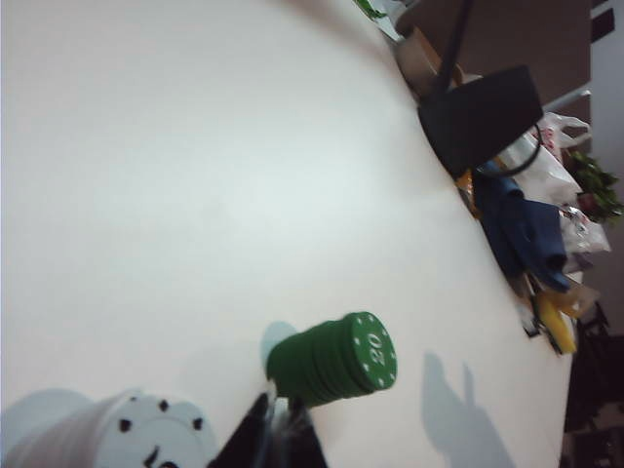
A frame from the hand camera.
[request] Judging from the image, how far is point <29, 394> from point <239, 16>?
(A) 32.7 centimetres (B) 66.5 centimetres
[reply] A
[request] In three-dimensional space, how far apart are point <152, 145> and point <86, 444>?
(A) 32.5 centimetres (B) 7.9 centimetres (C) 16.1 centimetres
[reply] C
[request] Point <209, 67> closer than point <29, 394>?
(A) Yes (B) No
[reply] B
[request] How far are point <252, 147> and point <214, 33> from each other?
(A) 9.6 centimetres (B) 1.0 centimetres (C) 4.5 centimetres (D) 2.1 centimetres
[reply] A
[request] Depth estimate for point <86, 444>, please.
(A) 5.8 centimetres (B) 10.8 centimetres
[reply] B
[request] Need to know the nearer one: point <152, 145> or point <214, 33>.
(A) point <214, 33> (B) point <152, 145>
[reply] B
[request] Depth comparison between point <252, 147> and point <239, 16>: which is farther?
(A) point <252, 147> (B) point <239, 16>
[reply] B
